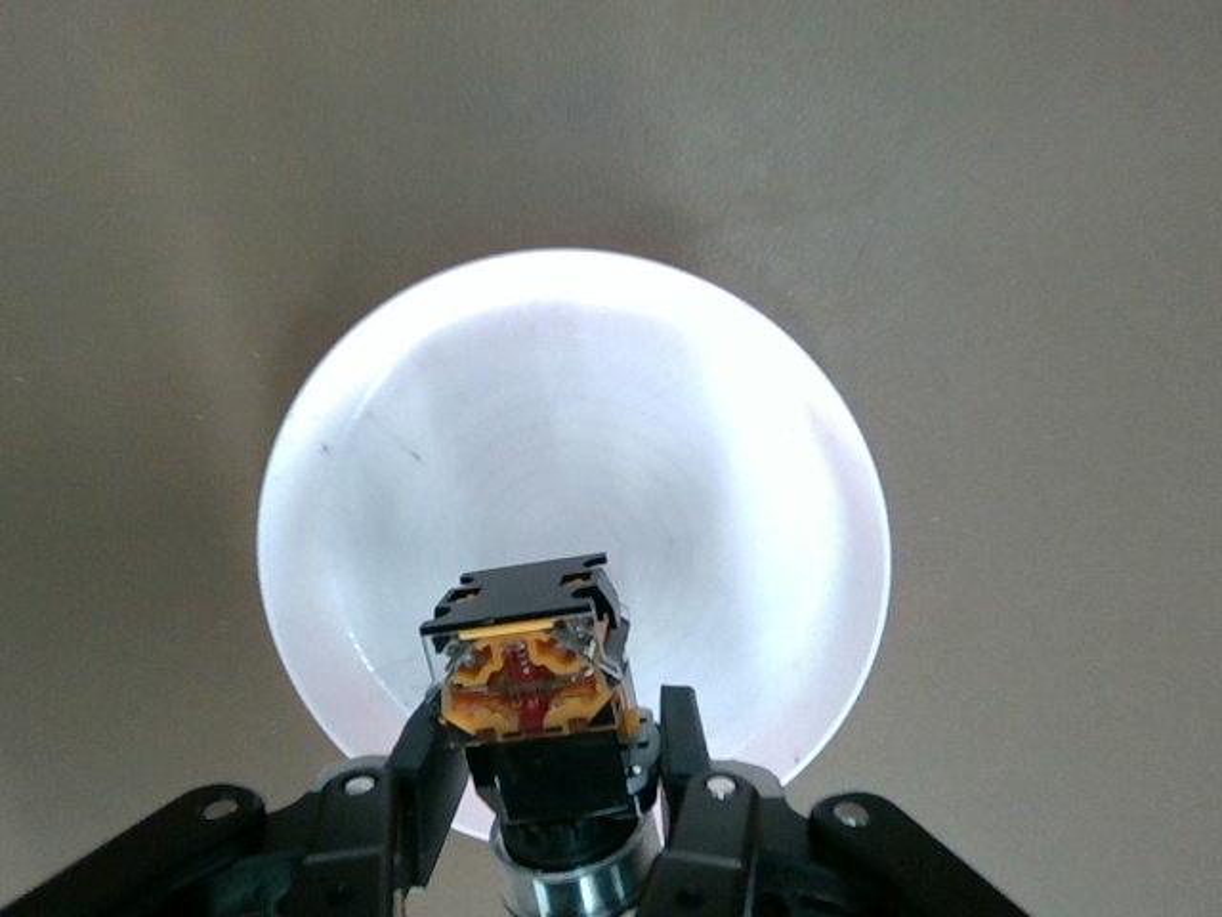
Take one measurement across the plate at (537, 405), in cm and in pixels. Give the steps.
True span ≈ 18.0 cm
Opposite edges: (262, 492), (887, 525)
Span in the image = √((887 − 262)² + (525 − 492)²) = 626 px
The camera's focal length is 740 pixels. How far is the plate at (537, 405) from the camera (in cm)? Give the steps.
Depth = focal length × true span ÷ span in the image = 740 × 18.0 ÷ 626 = 21.3 cm
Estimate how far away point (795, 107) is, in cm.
20.4
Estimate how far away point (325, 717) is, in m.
0.22
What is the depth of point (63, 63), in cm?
21.1
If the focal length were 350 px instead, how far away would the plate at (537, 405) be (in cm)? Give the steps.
Depth = focal length × true span ÷ span in the image = 350 × 18.0 ÷ 626 = 10.1 cm
